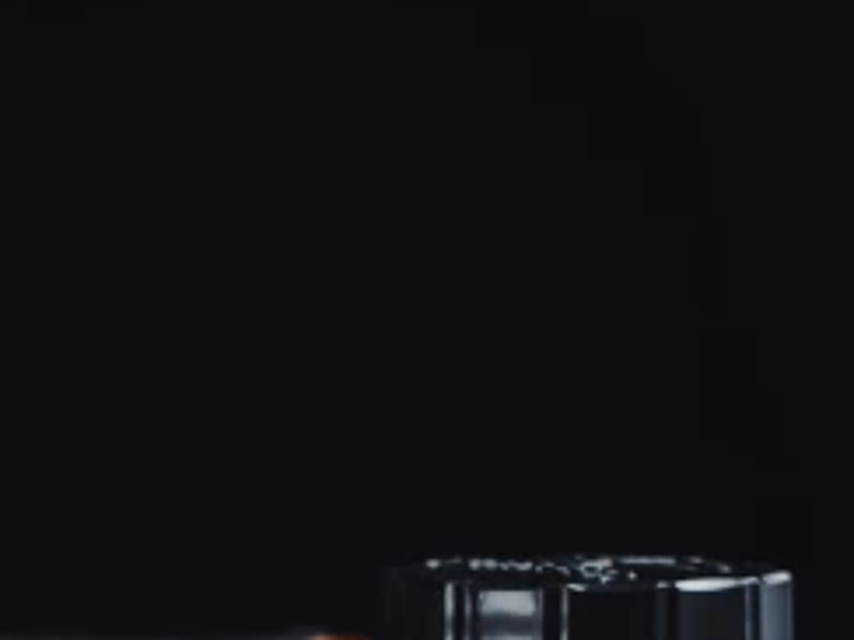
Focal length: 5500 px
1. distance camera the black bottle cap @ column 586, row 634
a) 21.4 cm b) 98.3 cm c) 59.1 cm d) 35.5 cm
c)
